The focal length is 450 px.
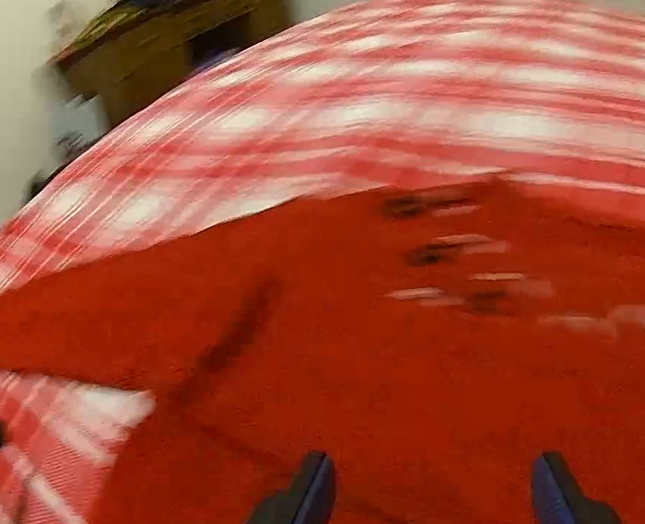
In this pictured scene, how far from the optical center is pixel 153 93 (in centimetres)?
178.6

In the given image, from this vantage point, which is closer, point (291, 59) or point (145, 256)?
point (145, 256)

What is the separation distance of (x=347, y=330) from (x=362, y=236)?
3.10 inches

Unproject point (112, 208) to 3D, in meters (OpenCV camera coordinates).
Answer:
(-0.232, -0.066, 0.452)

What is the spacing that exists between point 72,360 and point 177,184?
0.213 m

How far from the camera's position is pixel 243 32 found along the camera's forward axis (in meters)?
2.101

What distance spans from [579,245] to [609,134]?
6.91 inches

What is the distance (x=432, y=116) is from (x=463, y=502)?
0.358 m

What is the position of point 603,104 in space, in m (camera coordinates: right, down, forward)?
(0.274, -0.179, 0.378)

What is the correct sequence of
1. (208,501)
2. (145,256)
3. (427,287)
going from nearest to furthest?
(208,501) → (427,287) → (145,256)

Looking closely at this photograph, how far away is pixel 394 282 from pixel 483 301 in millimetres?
51

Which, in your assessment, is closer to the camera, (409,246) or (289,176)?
(409,246)

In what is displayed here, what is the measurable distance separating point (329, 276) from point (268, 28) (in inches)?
90.22

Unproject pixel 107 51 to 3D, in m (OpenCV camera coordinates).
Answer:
(-0.904, -0.862, 1.514)

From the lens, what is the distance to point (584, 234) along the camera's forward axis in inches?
9.27

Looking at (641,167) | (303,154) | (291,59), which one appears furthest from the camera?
(291,59)

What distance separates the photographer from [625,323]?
180 mm

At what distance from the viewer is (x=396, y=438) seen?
0.170 metres

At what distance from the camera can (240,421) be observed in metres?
0.201

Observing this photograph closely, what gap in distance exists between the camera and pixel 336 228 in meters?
0.298

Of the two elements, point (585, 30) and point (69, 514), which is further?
point (585, 30)

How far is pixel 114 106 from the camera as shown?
5.528ft

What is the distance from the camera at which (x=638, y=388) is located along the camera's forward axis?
0.149 m
